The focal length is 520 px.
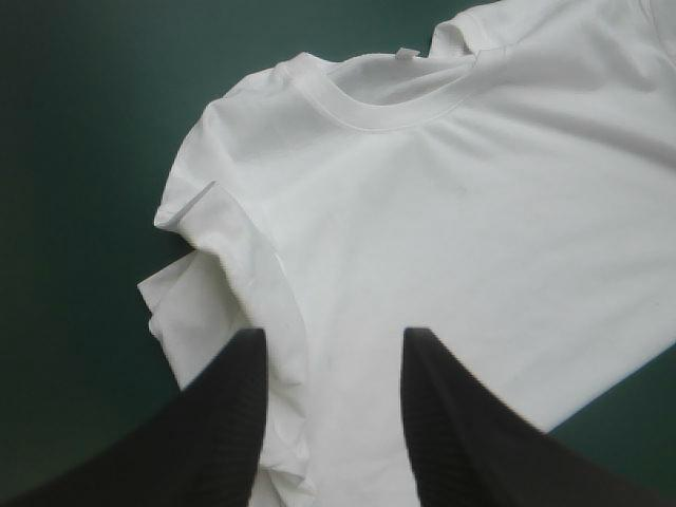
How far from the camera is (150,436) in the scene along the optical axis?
0.07 meters

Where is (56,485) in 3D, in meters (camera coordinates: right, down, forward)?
(-0.033, 0.031, 0.063)

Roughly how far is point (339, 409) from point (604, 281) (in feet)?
0.73

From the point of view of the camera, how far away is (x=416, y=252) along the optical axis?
15.32 inches

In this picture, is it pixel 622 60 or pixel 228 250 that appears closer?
pixel 228 250

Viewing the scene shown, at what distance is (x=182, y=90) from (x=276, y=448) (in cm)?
27.1

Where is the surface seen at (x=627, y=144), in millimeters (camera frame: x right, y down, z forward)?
(240, -68, 432)

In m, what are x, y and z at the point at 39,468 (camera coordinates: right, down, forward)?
(-0.185, 0.152, 0.331)

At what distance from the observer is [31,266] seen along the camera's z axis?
0.36 m

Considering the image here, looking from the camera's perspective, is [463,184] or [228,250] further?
[463,184]

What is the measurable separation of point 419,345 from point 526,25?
0.42 m

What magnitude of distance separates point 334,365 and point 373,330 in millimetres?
37

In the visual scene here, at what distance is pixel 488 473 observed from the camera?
65 mm

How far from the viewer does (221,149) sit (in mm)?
392

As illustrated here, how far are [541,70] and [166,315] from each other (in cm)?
35.1

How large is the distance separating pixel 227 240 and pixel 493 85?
0.852 ft

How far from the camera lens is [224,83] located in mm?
413

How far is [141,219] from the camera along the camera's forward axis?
378 millimetres

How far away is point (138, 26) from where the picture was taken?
41.9 cm

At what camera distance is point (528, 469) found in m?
0.07
